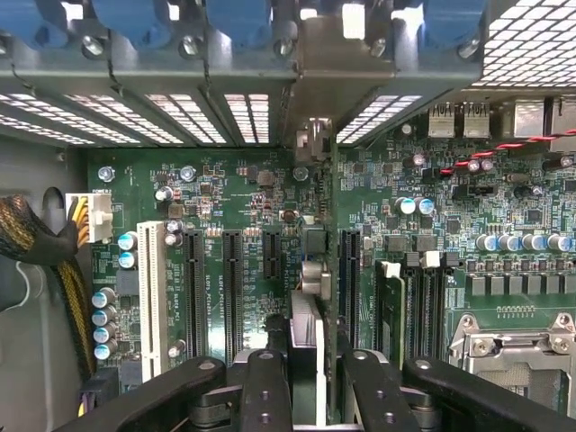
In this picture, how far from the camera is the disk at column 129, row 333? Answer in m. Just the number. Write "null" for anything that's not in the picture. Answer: null
what depth is the surface at column 473, row 221 at
Answer in m. Just the number. Answer: 0.191
How far into the scene is the surface at column 526, row 18, counting from the camera? Answer in m. Just the number. Answer: 0.094
What's the distance to the green motherboard at column 225, row 193 from the camera position? Answer in m. Just the number. Write "null" for anything that's not in the picture. Answer: 0.184
